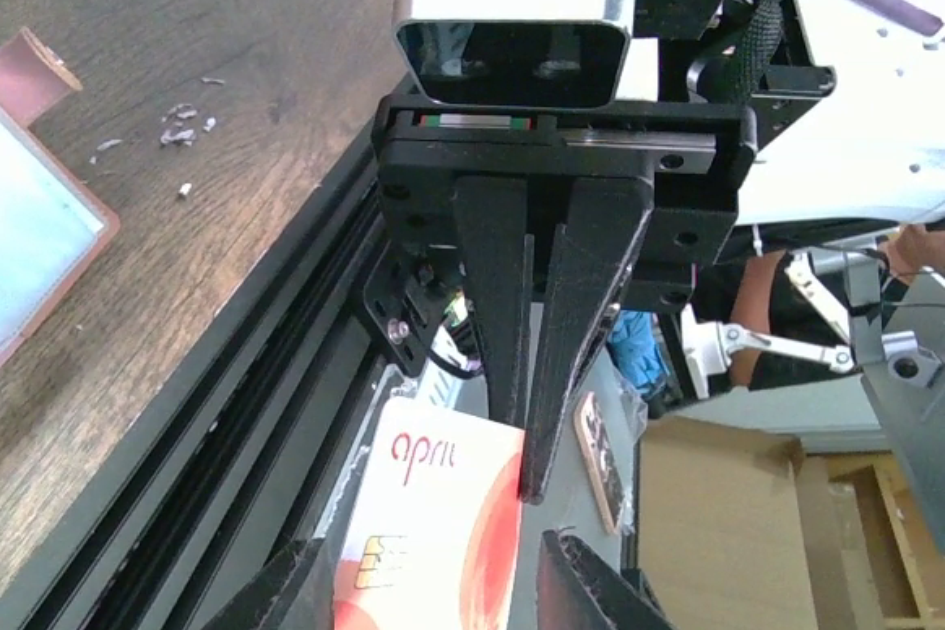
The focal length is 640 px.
To start with the rightmost of the two items in the image, which should the arm pick up, the card at (429, 573) or the black frame rail at (215, 435)?
Answer:
the card
Sorting objects by depth in ascending order, with depth measured from the camera, which comes last, the black frame rail at (215, 435) or the card at (429, 573)?
Answer:
the black frame rail
Does the black frame rail at (215, 435) fail to be nearer the lens than the card at (429, 573)?
Answer:
yes
If the robot exchanged the positions of the card at (429, 573) and the black frame rail at (215, 435), would the card at (429, 573) appear on the right or left of the black frame rail at (215, 435)?
Answer:
left
